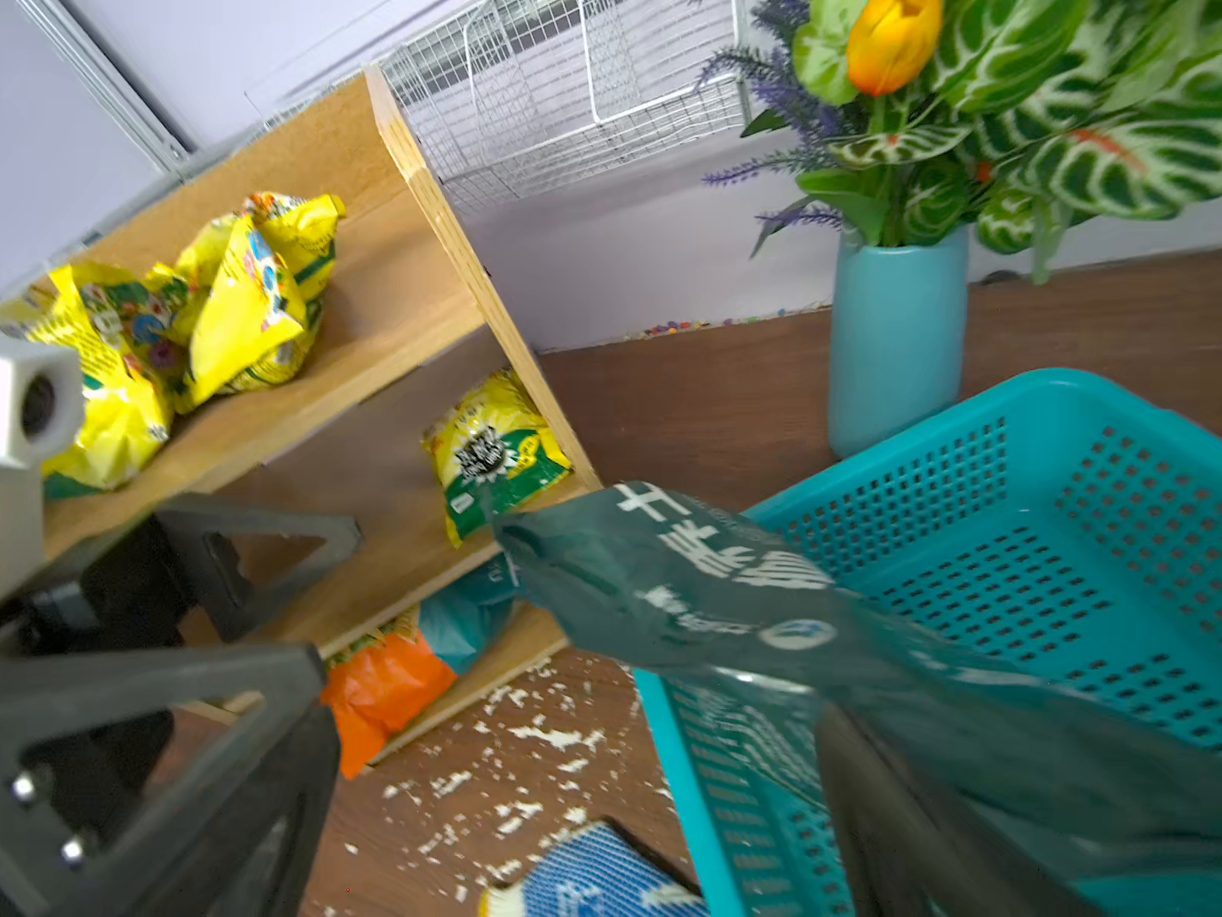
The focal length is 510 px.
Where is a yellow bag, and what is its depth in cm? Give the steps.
Pixel: (256, 278)
Edges: (257, 195), (261, 388)
Size in the image = sqrt((261 - 257)**2 + (388 - 195)**2) = 193 px
Actual size ~ 10.4 cm
Depth = focal length * actual size / size in the image = 510 * 10.4 / 193 = 27.5 cm
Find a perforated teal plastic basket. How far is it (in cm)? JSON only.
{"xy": [1055, 523], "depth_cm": 36.6}
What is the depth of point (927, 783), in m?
0.07
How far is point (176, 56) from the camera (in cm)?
63.5
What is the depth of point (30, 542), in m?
0.17
